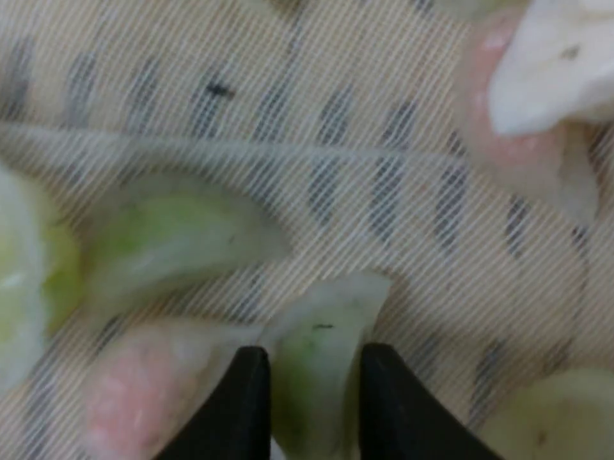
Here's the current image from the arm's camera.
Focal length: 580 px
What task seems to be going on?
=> Picking up a dumpling-like piece
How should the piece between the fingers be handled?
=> Grip it gently by its sides, since it looks soft and could be squashed or torn.
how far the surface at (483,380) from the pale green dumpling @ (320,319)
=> 3.7 cm or so.
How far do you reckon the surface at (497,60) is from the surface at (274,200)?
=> About 5.1 cm, straight-line.
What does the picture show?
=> A blurry close-up of dark gripper fingers around a pale green, dumpling-like piece, with other green, pink and white pieces on a cream cloth with dark dashed stripes.
